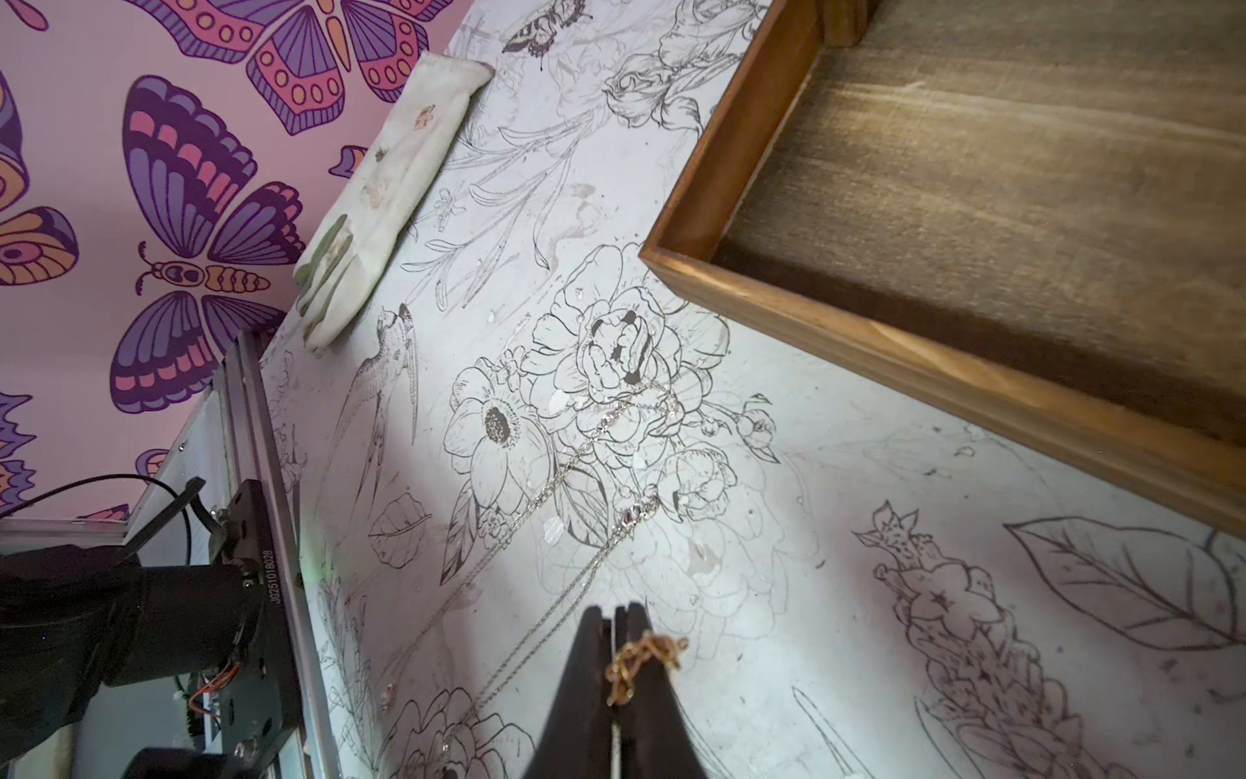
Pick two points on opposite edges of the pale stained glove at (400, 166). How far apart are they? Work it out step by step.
True size ≈ 24.7 cm
Edges: (303, 327), (465, 60)
Size in the image = √((465 − 303)² + (327 − 60)²) = 312 px
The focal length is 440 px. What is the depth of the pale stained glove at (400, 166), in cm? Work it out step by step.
Depth = focal length × true size / size in the image = 440 × 24.7 / 312 = 34.8 cm
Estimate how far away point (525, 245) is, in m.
0.267
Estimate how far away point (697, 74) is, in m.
0.228
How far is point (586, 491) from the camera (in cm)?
19.8
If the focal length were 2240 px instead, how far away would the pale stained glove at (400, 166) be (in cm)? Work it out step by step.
Depth = focal length × true size / size in the image = 2240 × 24.7 / 312 = 177.3 cm
